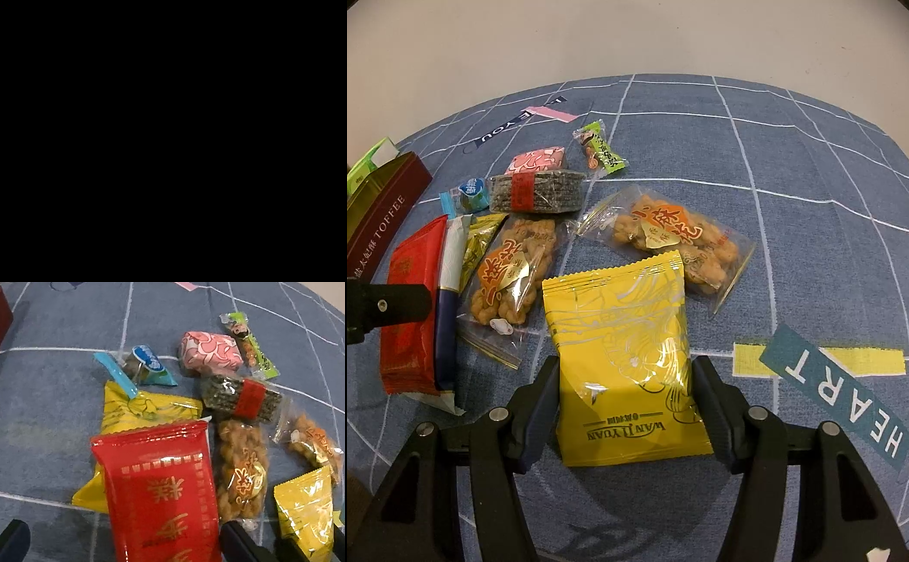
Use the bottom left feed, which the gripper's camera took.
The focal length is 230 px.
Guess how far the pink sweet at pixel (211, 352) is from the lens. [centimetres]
17.5
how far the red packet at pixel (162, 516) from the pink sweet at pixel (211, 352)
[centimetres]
12.8
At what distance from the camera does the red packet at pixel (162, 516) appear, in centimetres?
10.5
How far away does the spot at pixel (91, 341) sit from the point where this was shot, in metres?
0.182
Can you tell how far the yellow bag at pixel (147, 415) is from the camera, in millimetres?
153
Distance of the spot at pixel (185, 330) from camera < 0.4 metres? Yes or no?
yes
